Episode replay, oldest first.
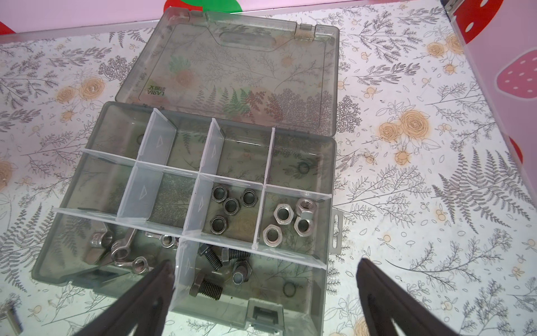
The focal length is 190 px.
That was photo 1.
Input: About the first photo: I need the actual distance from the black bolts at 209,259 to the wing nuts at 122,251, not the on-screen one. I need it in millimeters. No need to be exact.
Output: Measured point to point, the black bolts at 209,259 and the wing nuts at 122,251 are 108 millimeters apart.
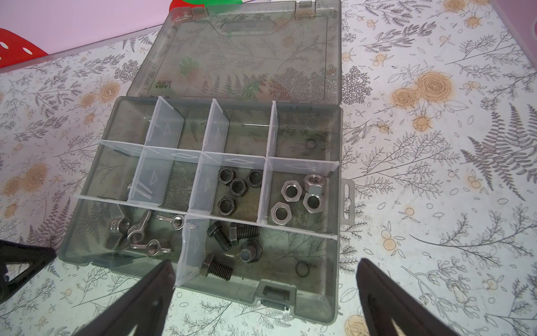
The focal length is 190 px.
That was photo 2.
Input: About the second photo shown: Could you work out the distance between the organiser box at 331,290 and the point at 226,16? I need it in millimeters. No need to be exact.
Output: In the real scene, the organiser box at 331,290 and the point at 226,16 are separated by 419 millimeters, point to point.
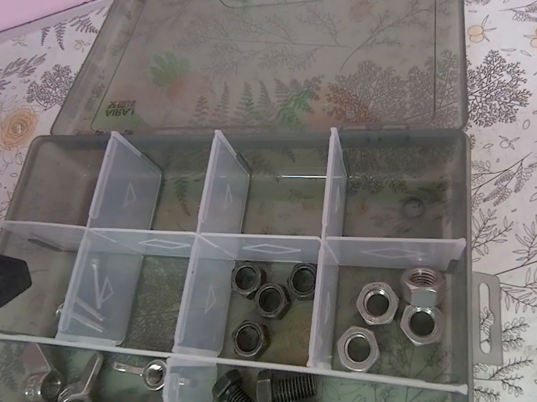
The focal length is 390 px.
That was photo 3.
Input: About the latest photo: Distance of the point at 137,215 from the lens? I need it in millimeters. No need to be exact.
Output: The point at 137,215 is at a depth of 297 millimeters.
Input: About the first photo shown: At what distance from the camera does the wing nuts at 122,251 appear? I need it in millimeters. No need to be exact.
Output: The z-distance from the camera to the wing nuts at 122,251 is 226 millimeters.
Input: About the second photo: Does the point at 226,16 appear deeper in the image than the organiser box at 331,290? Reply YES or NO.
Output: YES
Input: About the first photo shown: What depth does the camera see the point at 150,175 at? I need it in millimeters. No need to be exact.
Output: The depth of the point at 150,175 is 237 millimeters.
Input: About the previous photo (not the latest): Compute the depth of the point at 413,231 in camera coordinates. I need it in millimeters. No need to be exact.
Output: The distance from the camera to the point at 413,231 is 210 millimeters.
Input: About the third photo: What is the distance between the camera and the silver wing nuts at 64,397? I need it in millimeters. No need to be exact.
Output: In camera coordinates, the silver wing nuts at 64,397 has a depth of 255 millimeters.
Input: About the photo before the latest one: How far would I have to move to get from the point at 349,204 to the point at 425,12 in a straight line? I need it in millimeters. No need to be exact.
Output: The actual distance between the point at 349,204 and the point at 425,12 is close to 308 millimeters.
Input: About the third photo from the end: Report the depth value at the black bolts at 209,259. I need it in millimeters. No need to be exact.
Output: The distance from the camera to the black bolts at 209,259 is 221 millimeters.
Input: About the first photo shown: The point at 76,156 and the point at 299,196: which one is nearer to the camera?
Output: The nearer to the camera, of the point at 76,156 and the point at 299,196, is the point at 299,196.
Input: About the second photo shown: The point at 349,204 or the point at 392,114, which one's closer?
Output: For the point at 392,114 versus the point at 349,204, closer to the camera is the point at 349,204.
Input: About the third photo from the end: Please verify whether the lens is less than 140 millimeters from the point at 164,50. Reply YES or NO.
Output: NO
